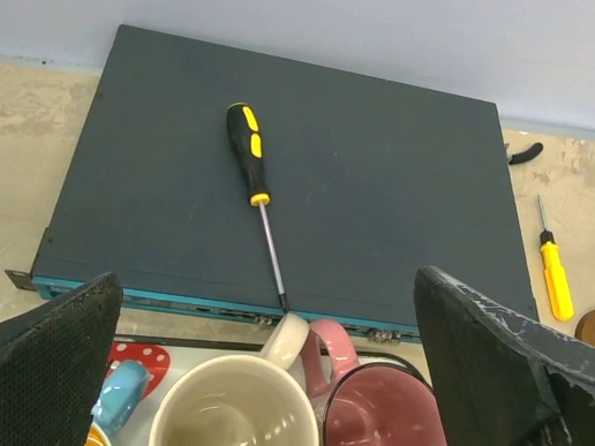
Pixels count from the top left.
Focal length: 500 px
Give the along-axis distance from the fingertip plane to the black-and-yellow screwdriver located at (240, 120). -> about 282 millimetres
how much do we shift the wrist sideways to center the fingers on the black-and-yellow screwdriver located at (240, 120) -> 45 millimetres left
